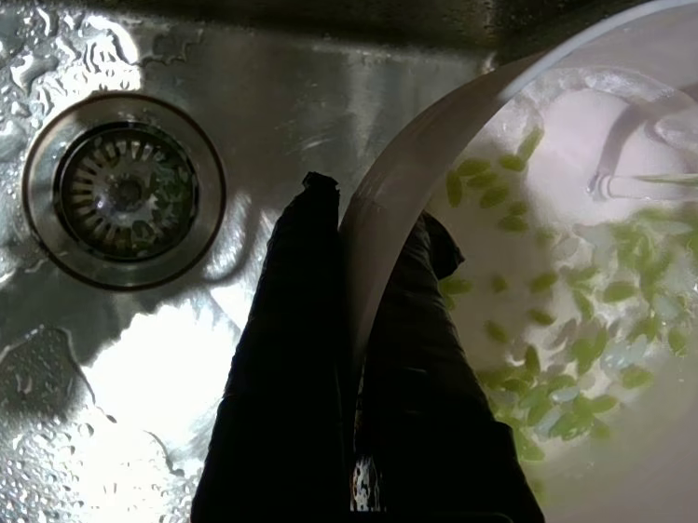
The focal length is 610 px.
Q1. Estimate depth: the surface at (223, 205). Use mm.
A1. ~375 mm

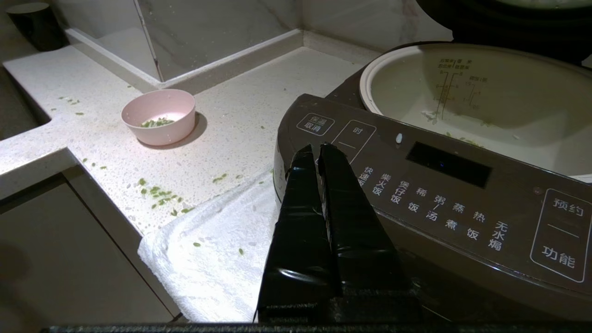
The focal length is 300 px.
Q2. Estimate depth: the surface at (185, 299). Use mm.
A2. ~310 mm

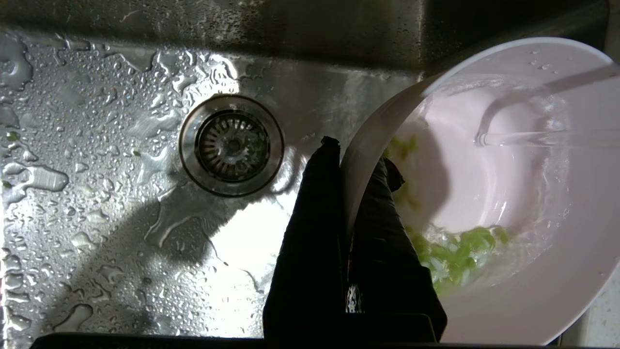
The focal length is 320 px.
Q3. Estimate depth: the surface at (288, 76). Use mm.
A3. ~369 mm

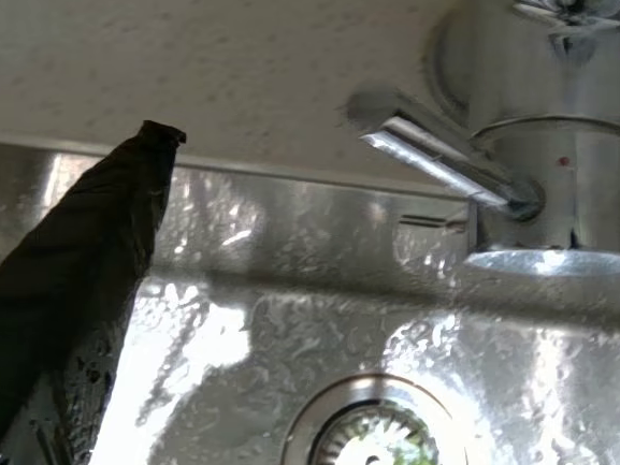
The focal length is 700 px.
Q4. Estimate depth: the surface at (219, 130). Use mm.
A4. ~248 mm

